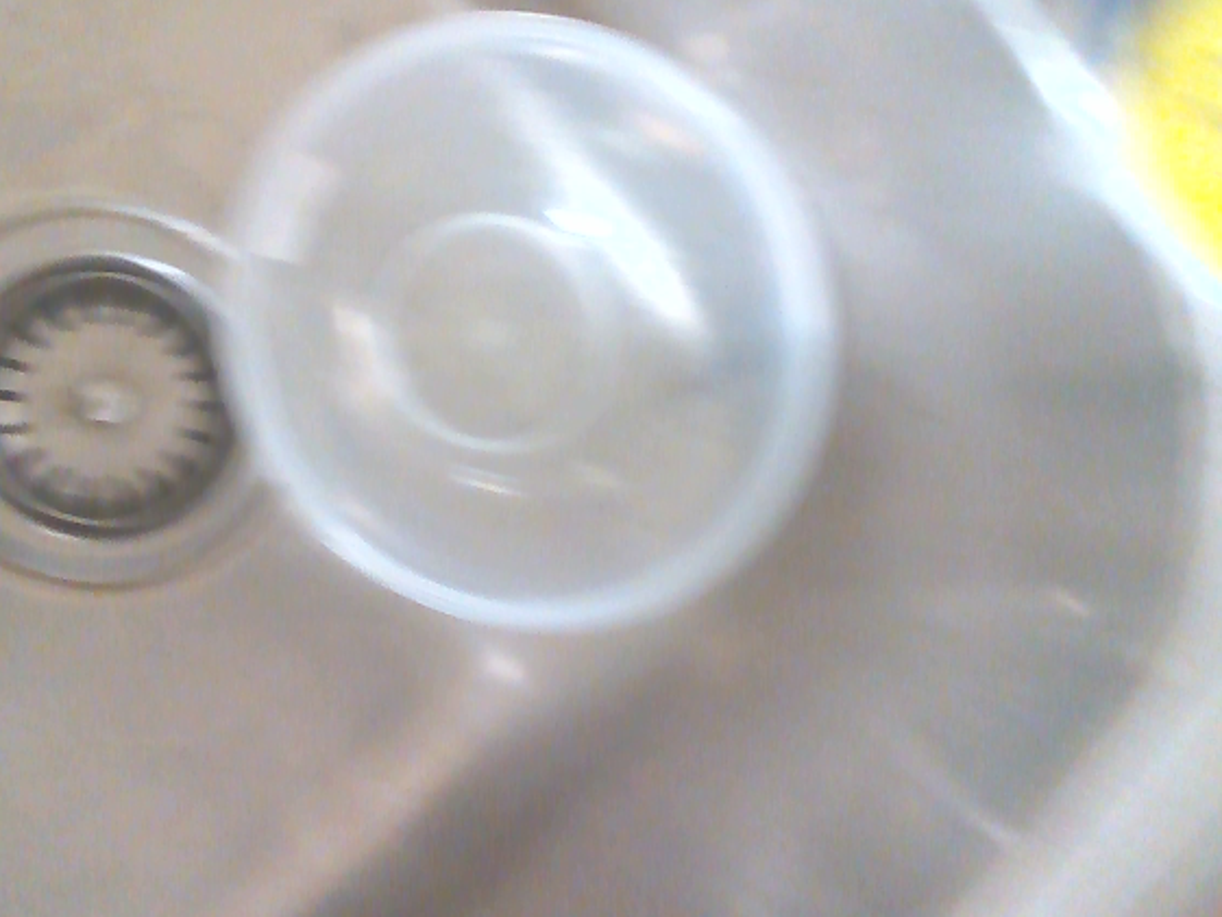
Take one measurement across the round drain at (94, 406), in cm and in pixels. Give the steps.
Actual size ≈ 8.7 cm
Edges: (59, 267), (127, 535)
Apparent size = √((127 − 59)² + (535 − 267)²) = 276 px
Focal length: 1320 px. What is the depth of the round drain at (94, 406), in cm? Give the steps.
Depth = focal length × actual size / apparent size = 1320 × 8.7 / 276 = 41.6 cm
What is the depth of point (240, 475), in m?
0.43
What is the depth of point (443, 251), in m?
0.43
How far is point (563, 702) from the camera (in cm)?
42.0
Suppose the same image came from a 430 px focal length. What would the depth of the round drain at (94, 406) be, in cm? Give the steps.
Depth = focal length × actual size / apparent size = 430 × 8.7 / 276 = 13.6 cm
